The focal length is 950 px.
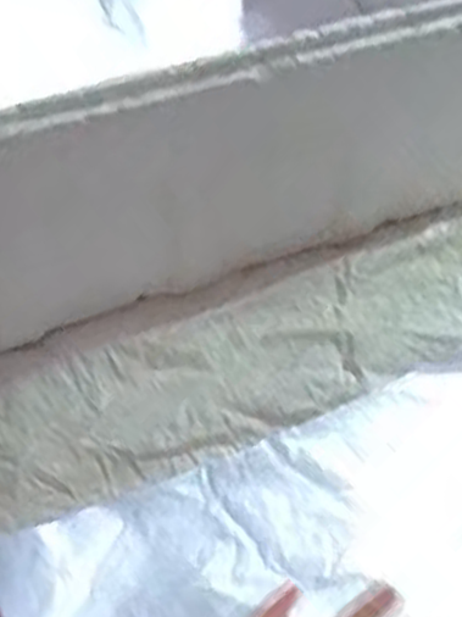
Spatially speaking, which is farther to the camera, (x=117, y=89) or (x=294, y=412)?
(x=294, y=412)

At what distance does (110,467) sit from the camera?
494mm

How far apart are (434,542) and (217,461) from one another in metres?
0.12

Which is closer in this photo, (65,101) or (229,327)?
(65,101)

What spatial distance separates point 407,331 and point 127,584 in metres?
0.22

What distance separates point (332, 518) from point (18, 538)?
16.1 centimetres

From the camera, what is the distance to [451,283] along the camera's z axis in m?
0.60

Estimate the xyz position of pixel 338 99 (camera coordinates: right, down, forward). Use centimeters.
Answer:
(5.8, -11.2, 54.0)

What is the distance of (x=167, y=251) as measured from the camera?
21.95 inches

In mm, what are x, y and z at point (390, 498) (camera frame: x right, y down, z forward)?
(84, 99, 492)

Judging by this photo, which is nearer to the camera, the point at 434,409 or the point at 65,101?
the point at 65,101

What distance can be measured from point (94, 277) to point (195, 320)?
0.07 meters

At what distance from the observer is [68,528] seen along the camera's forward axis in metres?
0.47

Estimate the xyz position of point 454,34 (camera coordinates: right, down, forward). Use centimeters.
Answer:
(12.1, -14.6, 54.5)

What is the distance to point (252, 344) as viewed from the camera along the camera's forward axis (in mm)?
561

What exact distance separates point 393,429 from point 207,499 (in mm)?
111

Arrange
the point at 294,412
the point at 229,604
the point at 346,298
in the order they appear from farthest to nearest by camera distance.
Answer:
the point at 346,298
the point at 294,412
the point at 229,604

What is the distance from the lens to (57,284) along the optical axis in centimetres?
53.3

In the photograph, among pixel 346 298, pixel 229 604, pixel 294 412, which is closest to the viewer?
pixel 229 604

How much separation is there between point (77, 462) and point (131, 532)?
4.8cm

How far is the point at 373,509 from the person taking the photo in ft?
1.60

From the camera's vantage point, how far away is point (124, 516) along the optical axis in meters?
0.48

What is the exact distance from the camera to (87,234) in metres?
0.52
